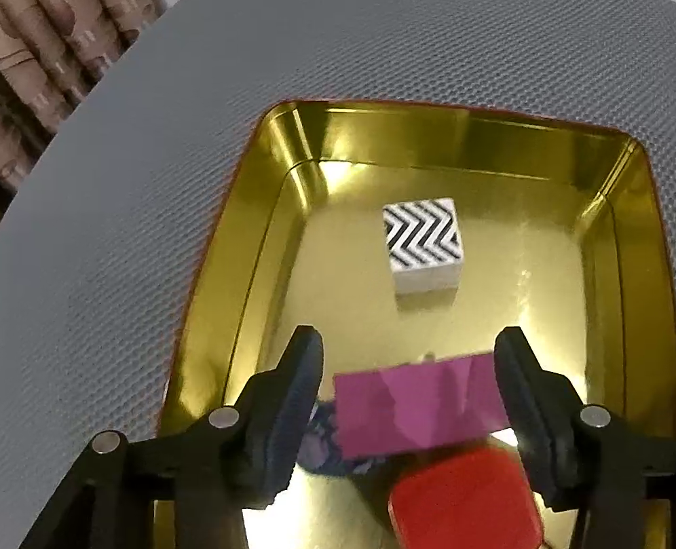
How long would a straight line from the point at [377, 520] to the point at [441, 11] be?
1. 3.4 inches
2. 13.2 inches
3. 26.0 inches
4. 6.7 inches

2

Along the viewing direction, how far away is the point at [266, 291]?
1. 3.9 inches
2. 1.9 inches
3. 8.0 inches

3

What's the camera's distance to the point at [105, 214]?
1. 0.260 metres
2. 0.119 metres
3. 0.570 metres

1

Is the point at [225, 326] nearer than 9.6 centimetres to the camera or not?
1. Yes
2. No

2

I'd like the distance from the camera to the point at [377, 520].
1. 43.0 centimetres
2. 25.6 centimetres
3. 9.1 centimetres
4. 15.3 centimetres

4

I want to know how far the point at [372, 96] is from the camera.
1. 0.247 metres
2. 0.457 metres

1

